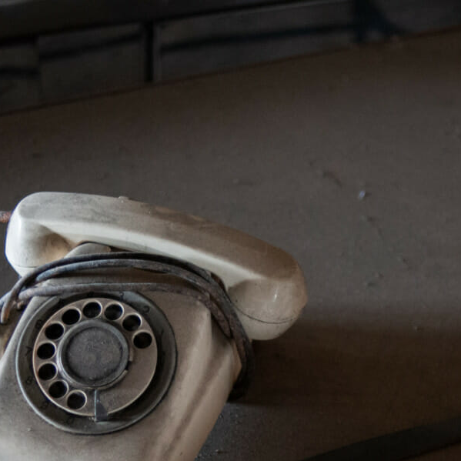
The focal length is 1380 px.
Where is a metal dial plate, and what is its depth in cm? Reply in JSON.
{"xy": [95, 360], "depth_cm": 89.3}
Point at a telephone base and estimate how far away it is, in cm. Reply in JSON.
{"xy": [118, 453], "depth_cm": 87.2}
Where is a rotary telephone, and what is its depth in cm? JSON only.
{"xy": [114, 345], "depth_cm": 89.4}
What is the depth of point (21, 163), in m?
1.212
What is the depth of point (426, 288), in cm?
113.6
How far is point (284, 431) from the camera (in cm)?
99.6
